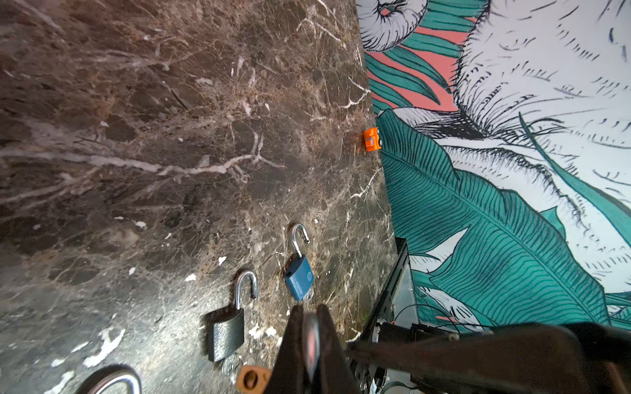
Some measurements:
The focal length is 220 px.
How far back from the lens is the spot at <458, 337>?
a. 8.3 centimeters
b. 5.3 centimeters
a.
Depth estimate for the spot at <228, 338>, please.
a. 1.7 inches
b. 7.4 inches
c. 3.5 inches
b.
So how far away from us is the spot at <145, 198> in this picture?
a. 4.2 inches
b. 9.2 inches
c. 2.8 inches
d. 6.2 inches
d.
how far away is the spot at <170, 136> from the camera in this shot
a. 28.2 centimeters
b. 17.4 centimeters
b.
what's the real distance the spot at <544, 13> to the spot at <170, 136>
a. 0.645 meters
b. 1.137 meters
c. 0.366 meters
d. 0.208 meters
a.
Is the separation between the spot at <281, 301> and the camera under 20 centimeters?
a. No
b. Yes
a.
